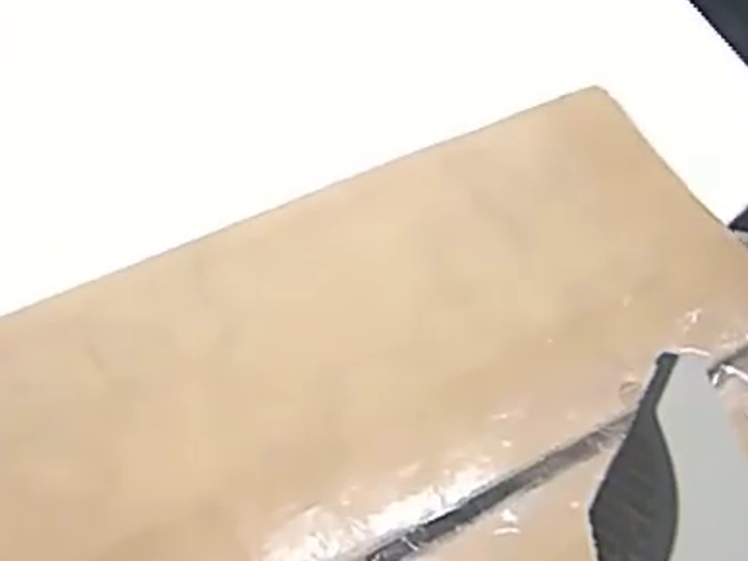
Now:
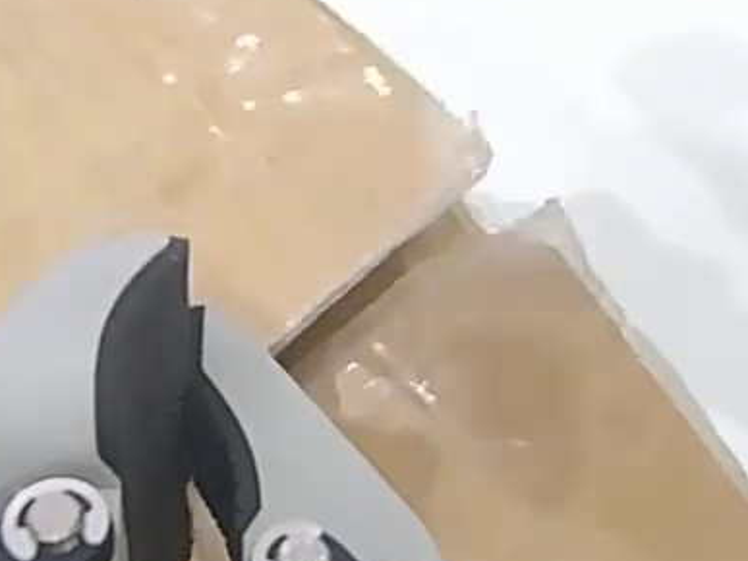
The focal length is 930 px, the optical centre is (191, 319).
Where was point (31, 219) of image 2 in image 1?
[582, 278]
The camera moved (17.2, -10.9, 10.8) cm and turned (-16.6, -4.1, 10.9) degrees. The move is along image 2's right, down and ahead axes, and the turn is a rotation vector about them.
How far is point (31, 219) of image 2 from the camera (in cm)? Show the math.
Match in image 1: (582, 278)
Lens distortion: small
Without the rotation = (582, 278) rotated by (16.6, 4.1, -10.9) degrees = (650, -99)
Shift in x = 650 - 31 = 619 px
Pixels from centre = 650 - 191 = 459 px
Depth = (focal length * move right - pixels from centre * move ahead) / shift = (930 * 17.2 - 459 * 10.8) / 619 = (15996 - 4957.2) / 619 = 11038.8 / 619 = 17.8 cm
